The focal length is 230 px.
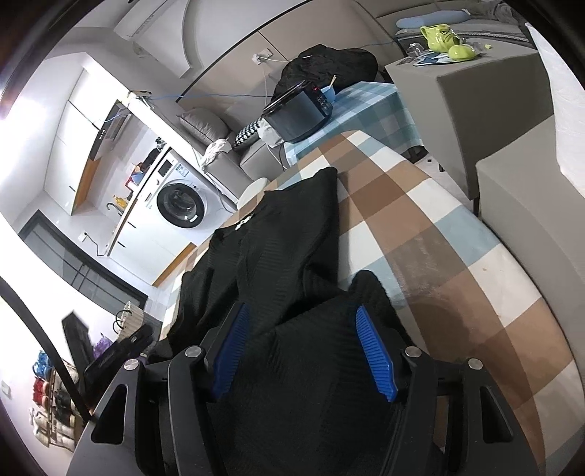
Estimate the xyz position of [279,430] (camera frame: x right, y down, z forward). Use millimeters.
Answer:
(-24, 187, 181)

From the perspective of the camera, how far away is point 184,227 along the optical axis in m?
2.23

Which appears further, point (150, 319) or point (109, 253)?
point (109, 253)

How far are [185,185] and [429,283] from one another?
7.740 feet

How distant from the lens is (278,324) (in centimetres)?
25.6

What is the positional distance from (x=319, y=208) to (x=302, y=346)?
21.1 centimetres

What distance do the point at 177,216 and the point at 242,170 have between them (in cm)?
100.5

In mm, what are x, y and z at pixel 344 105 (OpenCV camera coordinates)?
(230, -780, 1002)

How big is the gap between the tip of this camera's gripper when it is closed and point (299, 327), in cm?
10.7

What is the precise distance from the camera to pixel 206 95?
1.96m

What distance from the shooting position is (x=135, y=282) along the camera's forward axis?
2.53 m

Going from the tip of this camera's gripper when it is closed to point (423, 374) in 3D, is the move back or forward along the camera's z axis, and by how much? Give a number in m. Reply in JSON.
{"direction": "back", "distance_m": 0.067}

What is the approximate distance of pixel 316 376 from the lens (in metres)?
0.19

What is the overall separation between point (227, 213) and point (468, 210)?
2.46 metres

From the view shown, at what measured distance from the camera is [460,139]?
1.355 feet

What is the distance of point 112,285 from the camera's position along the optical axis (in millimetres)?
2164

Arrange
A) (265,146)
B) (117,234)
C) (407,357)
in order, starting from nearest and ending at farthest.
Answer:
(407,357)
(265,146)
(117,234)

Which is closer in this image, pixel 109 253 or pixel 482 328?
pixel 482 328

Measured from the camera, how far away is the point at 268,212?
486 mm

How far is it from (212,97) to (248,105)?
465mm

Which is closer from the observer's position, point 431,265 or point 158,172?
point 431,265

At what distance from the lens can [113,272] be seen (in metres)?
2.26

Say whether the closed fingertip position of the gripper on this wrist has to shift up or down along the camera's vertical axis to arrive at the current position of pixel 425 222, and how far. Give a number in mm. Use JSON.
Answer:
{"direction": "up", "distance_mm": 71}

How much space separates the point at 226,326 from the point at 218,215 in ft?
8.26

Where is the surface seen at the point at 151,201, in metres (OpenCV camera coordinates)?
(-1.693, -0.570, 2.065)

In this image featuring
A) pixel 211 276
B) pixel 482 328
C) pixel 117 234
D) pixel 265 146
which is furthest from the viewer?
pixel 117 234

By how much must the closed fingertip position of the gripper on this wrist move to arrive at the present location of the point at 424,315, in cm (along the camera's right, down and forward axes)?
(11.3, 2.3, 5.2)
